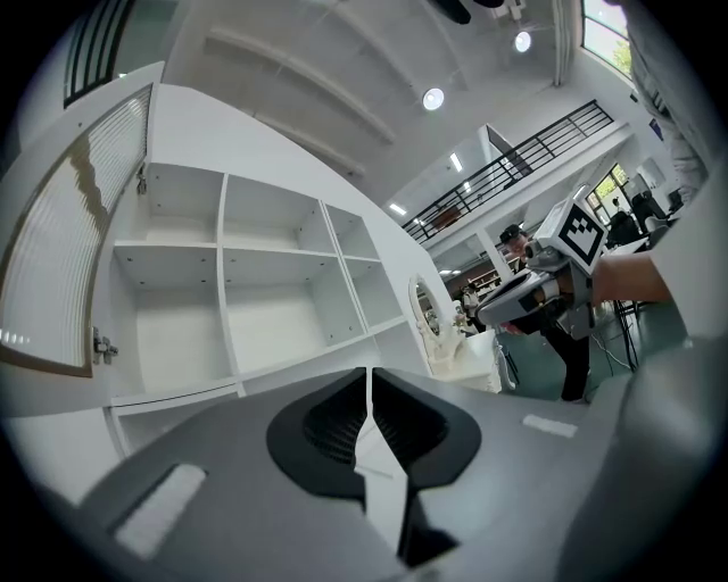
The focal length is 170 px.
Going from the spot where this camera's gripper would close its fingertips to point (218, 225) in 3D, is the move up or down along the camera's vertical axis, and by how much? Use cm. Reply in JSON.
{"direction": "up", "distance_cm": 21.2}

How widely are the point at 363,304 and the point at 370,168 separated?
527.1cm

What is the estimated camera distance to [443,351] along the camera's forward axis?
4.046 feet

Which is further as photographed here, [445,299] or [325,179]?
[445,299]

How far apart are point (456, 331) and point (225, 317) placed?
1.76m

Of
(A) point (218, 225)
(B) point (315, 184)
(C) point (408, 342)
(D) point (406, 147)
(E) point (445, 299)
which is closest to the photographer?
(A) point (218, 225)

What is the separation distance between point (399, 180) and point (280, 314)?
521.4 centimetres

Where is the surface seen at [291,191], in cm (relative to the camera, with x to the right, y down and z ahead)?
(-30.3, -39.1, 61.3)

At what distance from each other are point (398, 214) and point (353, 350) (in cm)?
580.1

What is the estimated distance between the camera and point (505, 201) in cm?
277.6

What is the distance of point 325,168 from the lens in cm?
144.4

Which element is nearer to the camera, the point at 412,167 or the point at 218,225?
the point at 218,225

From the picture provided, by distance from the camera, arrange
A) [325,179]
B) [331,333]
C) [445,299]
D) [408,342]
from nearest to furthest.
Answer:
[331,333]
[408,342]
[325,179]
[445,299]

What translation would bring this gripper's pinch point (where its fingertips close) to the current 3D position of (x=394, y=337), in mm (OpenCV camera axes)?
(133, 198, 732)

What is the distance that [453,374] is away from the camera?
3.515 feet

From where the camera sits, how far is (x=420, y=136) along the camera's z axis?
3.65 m

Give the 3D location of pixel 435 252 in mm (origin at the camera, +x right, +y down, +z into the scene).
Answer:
(1665, -840, 3948)

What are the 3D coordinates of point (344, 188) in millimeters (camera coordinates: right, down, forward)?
(-215, -964, 1518)

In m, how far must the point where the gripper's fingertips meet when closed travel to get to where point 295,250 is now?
0.50

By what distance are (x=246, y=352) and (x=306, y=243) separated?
531 mm

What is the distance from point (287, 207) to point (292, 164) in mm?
753

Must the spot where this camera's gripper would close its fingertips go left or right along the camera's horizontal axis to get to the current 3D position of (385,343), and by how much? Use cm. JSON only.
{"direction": "right", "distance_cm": 9.1}

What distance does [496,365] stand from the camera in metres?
0.94

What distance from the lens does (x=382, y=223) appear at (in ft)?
5.86

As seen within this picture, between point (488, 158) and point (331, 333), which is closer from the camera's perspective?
point (331, 333)

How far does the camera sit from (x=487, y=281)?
21.079 ft

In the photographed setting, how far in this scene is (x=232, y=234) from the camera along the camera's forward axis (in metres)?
0.59
